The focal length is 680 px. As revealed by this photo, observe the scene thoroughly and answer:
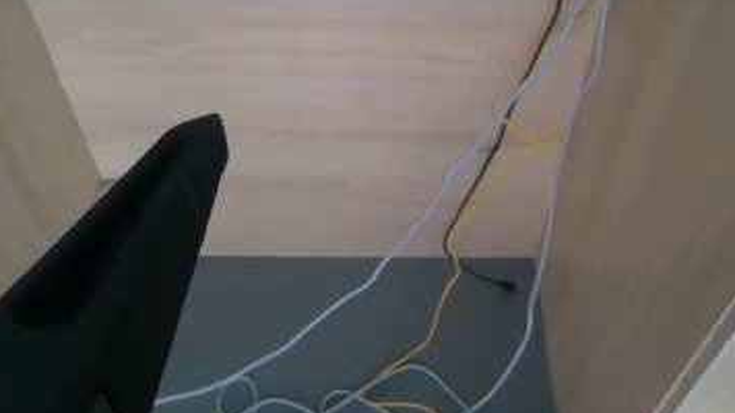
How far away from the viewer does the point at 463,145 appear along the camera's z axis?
1.046 m

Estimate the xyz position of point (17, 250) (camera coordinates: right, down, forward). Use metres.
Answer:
(-0.438, 0.055, 0.906)

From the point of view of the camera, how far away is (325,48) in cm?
92.3

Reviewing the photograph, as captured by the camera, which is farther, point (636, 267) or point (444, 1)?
point (444, 1)

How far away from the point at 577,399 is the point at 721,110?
566 mm

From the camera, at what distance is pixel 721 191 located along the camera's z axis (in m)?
0.552

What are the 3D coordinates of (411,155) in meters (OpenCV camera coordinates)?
(0.074, -0.079, 1.068)

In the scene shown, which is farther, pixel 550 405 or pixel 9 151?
pixel 550 405

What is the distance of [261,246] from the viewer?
126.5cm

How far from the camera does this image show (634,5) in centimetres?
72.6

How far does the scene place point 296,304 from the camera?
121.6 centimetres

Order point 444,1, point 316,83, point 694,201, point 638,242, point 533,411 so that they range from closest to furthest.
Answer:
1. point 694,201
2. point 638,242
3. point 444,1
4. point 316,83
5. point 533,411

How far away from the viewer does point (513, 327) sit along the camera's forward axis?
45.91 inches

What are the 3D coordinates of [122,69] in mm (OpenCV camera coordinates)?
(-334, -190, 961)

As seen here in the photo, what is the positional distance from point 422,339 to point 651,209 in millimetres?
559

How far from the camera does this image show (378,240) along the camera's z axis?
1233mm

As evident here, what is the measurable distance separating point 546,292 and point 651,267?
455mm

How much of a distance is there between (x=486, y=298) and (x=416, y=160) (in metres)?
0.299

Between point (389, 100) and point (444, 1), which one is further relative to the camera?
point (389, 100)

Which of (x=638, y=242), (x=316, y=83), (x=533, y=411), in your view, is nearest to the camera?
(x=638, y=242)

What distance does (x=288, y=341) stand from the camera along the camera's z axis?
3.859 feet

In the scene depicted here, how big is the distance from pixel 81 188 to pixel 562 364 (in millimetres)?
782

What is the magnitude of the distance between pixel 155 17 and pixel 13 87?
18.9 cm
